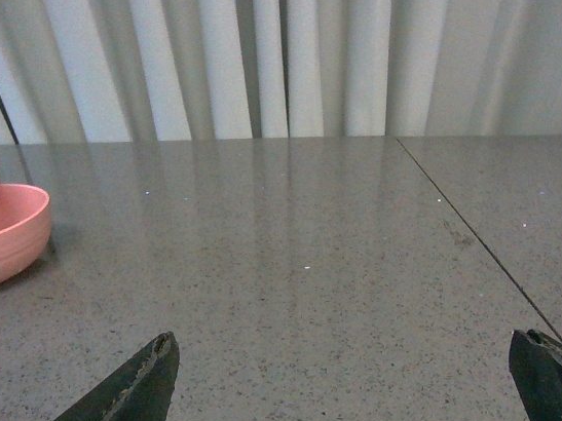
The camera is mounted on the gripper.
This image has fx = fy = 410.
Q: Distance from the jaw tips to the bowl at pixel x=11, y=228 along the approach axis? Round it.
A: 7 in.
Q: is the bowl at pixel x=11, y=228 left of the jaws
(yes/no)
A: Yes.
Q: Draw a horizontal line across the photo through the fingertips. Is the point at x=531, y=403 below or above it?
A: Below.
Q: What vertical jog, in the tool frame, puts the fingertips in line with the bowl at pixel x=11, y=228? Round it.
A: 3 in down.
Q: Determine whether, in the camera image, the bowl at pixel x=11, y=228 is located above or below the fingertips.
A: Above.
